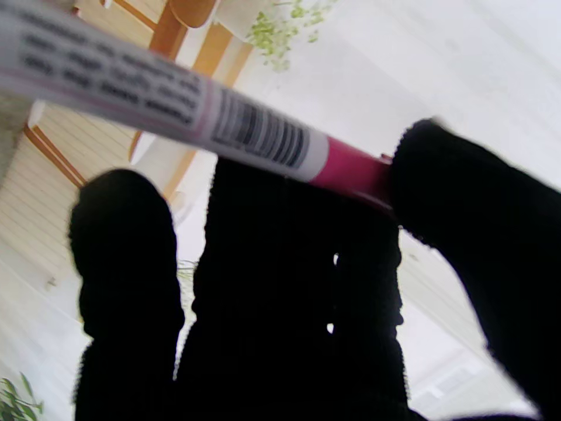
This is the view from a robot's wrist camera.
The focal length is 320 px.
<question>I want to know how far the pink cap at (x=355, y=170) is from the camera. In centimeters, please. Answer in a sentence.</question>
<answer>The pink cap at (x=355, y=170) appears at a camera distance of 7.2cm.</answer>
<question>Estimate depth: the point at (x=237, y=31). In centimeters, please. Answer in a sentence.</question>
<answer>The camera is separated from the point at (x=237, y=31) by 27.6cm.</answer>
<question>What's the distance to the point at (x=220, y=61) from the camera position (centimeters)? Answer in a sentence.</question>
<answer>From the lens, the point at (x=220, y=61) is about 28.9cm away.</answer>
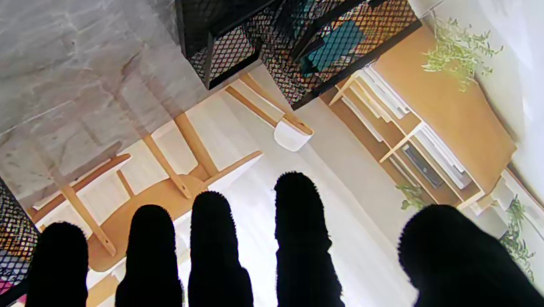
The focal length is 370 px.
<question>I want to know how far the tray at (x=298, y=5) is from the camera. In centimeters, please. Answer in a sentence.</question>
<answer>The tray at (x=298, y=5) appears at a camera distance of 22.6cm.</answer>
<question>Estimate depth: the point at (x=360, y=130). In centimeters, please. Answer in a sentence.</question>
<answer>The camera is separated from the point at (x=360, y=130) by 55.5cm.</answer>
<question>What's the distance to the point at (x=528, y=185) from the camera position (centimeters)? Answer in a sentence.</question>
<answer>From the lens, the point at (x=528, y=185) is about 63.1cm away.</answer>
